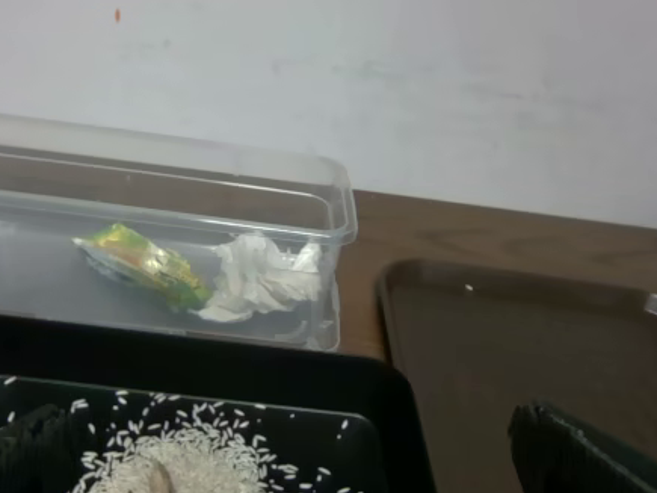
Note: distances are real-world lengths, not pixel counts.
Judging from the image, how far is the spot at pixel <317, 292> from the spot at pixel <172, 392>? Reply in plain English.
From the spot at pixel <317, 292> to the spot at pixel <172, 392> it is 12.0 centimeters.

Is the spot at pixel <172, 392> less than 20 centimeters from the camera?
no

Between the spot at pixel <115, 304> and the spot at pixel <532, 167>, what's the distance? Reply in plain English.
The spot at pixel <532, 167> lies at a distance from the spot at pixel <115, 304> of about 50.8 centimeters.

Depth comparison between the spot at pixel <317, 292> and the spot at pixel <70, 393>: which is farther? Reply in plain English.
Measured from the camera, the farther of the spot at pixel <317, 292> and the spot at pixel <70, 393> is the spot at pixel <317, 292>.

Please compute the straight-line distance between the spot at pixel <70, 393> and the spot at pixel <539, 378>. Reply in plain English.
The distance separating the spot at pixel <70, 393> and the spot at pixel <539, 378> is roughly 32.5 centimeters.

